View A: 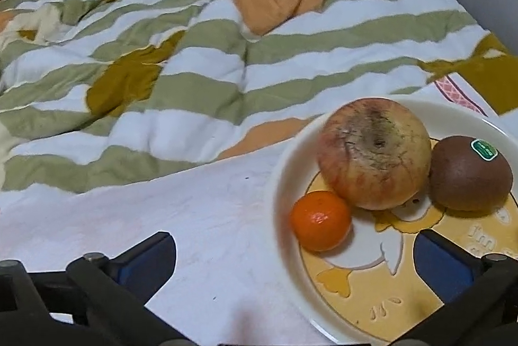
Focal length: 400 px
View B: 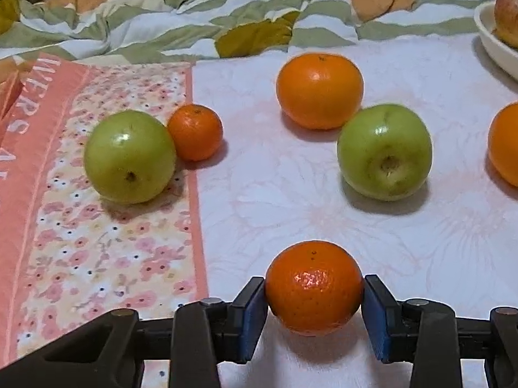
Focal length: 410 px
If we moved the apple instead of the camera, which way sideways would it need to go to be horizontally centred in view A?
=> left
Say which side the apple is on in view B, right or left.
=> right
